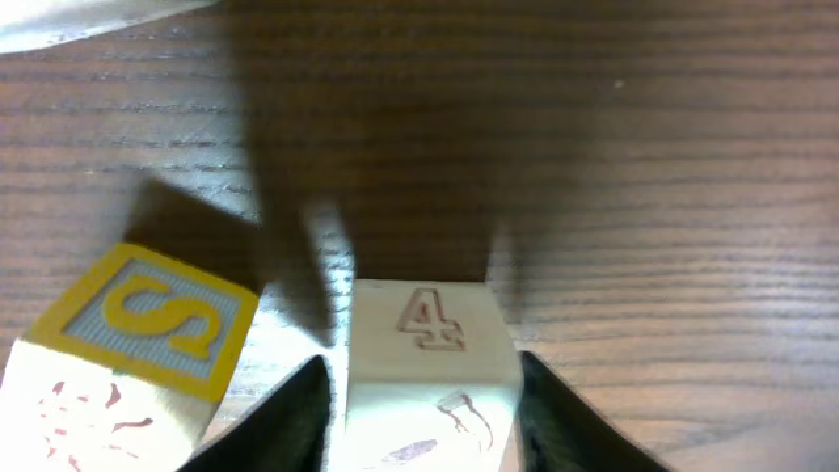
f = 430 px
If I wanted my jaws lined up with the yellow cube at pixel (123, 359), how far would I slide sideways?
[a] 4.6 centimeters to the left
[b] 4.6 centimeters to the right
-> [a]
